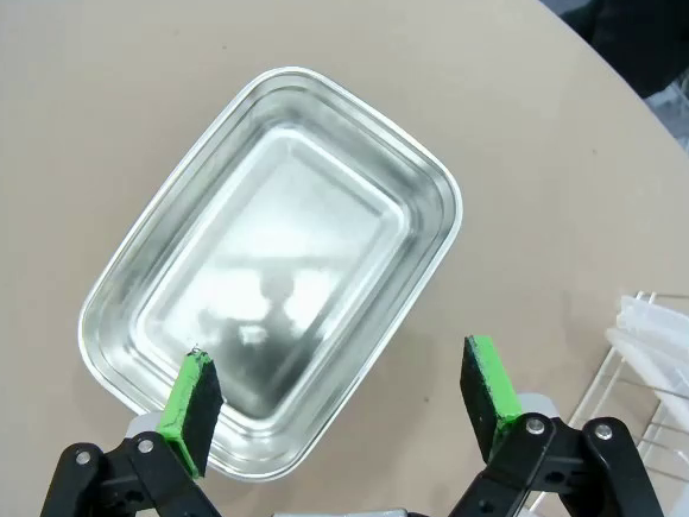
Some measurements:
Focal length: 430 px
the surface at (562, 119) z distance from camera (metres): 0.29
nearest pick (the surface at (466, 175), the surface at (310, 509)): surface at (310, 509)
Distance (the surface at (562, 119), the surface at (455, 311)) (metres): 0.17
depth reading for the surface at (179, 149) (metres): 0.25
